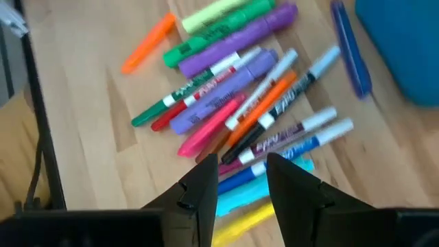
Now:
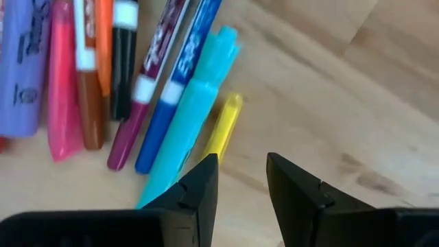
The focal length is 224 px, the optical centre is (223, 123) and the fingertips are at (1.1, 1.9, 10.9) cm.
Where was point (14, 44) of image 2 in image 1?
[209, 98]
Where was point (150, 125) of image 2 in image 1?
[235, 174]
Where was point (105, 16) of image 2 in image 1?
[257, 114]
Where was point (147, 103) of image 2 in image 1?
[243, 164]
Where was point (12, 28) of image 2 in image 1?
[214, 93]
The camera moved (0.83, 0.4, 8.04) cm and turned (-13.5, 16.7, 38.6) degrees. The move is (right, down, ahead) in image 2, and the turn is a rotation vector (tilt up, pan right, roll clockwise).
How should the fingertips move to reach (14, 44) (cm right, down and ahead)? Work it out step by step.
Same point in image 1: (209, 98)
Lens distortion: small
With the camera's turn undone = (209, 98) rotated by (13.5, -16.7, -38.6) degrees = (109, 82)
Parallax in x = 109 - 14 = 95 px
Pixels from centre = 109 - 223 = -114 px
Depth = (focal length * move right - pixels from centre * move ahead) / parallax = (224 * 0.83 - (-114) * 8.04) / 95 = (185.92 - (-916.56)) / 95 = 1102.48 / 95 = 11.6 cm
Right of the camera ≈ -11.0 cm
Down from the camera ≈ -4.1 cm
From the fingertips = (right, down, depth) - fingertips = (-11.0, -4.1, 11.6) - (1.1, 1.9, 10.9) = (-12.1, -6.0, 0.7) cm
Between the fingers? no
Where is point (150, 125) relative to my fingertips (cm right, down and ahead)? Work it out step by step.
Same point in image 1: (235, 174)
Lens distortion: small
With the camera's turn undone = (235, 174) rotated by (13.5, -16.7, -38.6) degrees = (186, 127)
Parallax in x = 186 - 150 = 36 px
Pixels from centre = 186 - 223 = -37 px
Depth = (focal length * move right - pixels from centre * move ahead) / parallax = (224 * 0.83 - (-37) * 8.04) / 36 = (185.92 - (-297.48)) / 36 = 483.4 / 36 = 13.4 cm
Right of the camera = (x - centre x) * depth / focal length = (150 - 223) * 13.4 / 224 = -4.4 cm
Down from the camera = (y - centre y) * depth / focal length = (125 - 123) * 13.4 / 224 = 0.1 cm
From the fingertips = (right, down, depth) - fingertips = (-4.4, 0.1, 13.4) - (1.1, 1.9, 10.9) = (-5.5, -1.8, 2.5) cm
Between the fingers? no
